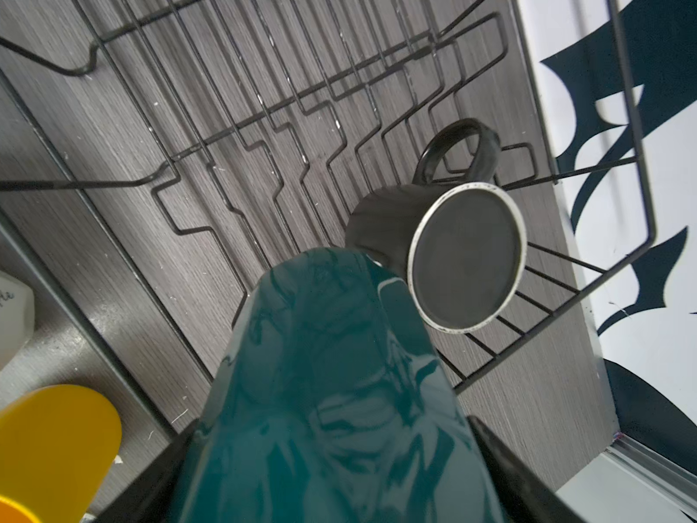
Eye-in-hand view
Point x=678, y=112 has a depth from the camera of 252 mm.
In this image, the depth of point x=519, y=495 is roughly 67 mm.
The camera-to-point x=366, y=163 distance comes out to 261 mm.
